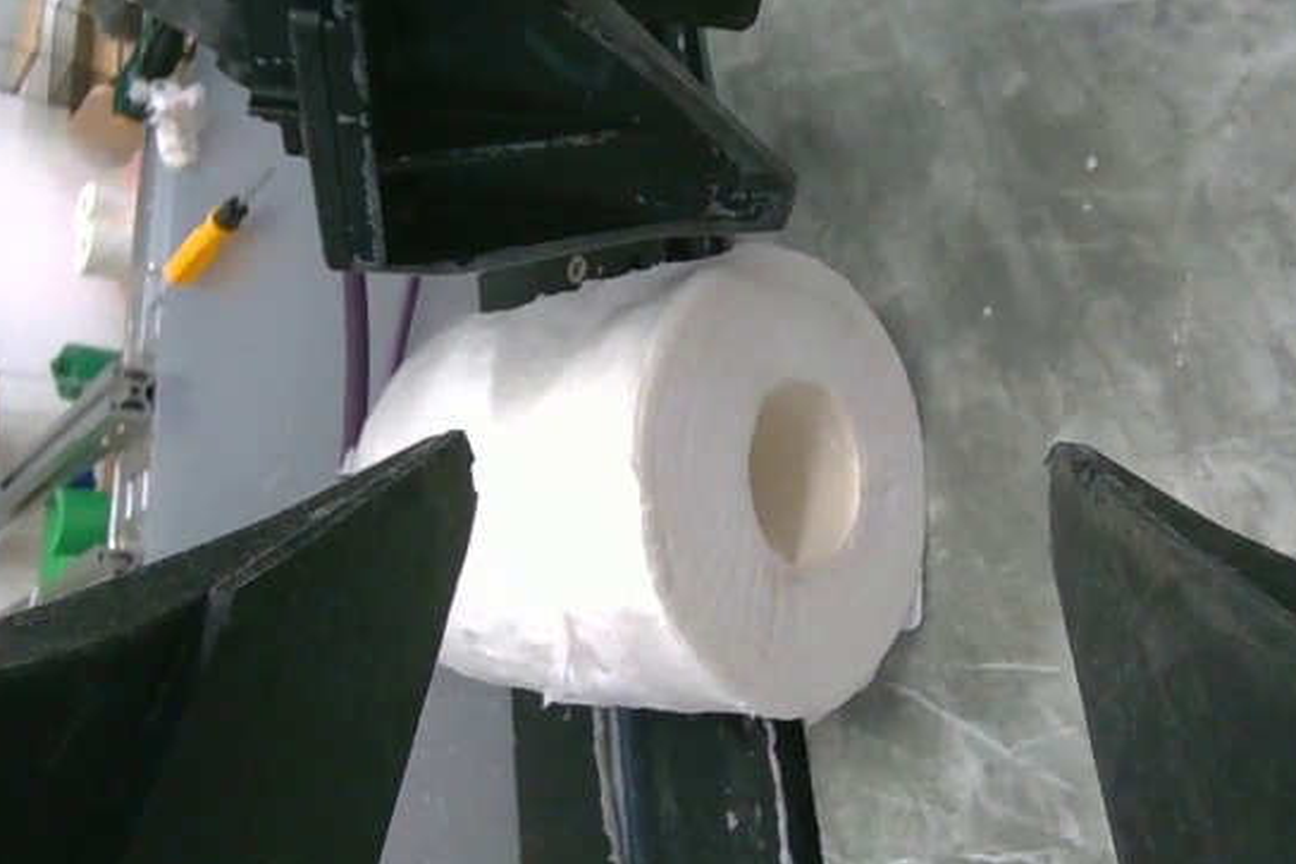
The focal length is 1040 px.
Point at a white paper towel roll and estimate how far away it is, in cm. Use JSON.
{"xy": [717, 483], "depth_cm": 21.0}
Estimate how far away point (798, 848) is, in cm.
27.4
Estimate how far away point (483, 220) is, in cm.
19.1
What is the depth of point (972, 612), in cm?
25.3
